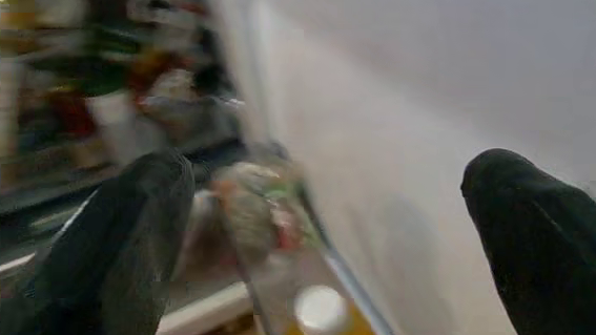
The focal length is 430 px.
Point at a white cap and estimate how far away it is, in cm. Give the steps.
Location: (321, 310)
Opposite edges: (299, 292), (341, 334)
Size in the image = √((341 − 299)² + (334 − 292)²) = 59 px
Real size ≈ 3.5 cm
Distance from the camera = focal length × real size / size in the image = 430 × 3.5 / 59 = 25.5 cm
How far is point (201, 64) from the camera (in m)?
0.78
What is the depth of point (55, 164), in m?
0.79
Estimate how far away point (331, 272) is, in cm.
52.4
